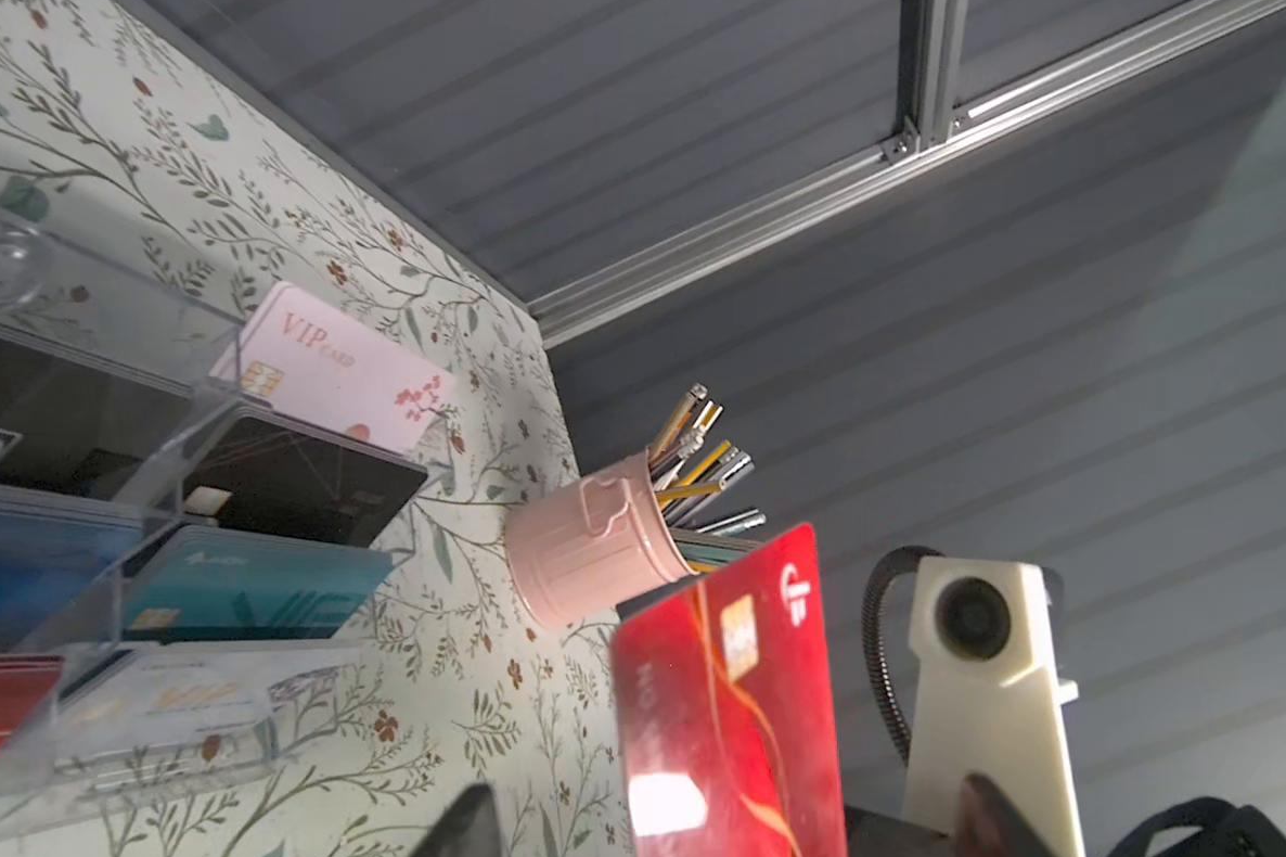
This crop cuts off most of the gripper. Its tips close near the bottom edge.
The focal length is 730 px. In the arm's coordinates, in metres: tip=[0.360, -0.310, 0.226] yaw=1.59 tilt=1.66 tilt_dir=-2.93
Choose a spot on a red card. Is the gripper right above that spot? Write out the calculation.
Red card: at (729, 742)
Spot straight below the gripper: (655, 853)
Gap right in the image ≈ 0.002 m
Gap up in the image ≈ 0.017 m
Image right, in the arm's axes = (cos(yaw), sin(yaw)) = (cos(1.59), sin(1.59)) = (-0.019, 1.000)
Image up, in the arm's axes = (-sin(yaw), cos(yaw)) = (-1.000, -0.019)
Move = gap right × image right + gap up × image up = 0.002 × (-0.019, 1.000) + 0.017 × (-1.000, -0.019) = (-0.017, 0.002) m
New position = tip + move = (0.360, -0.310) + (-0.017, 0.002) = (0.343, -0.308) m
Distance to move = √((-0.017)² + 0.002²) = 0.017 m
Lined up (within 0.02 m)? 0.017 < 0.02, so yes
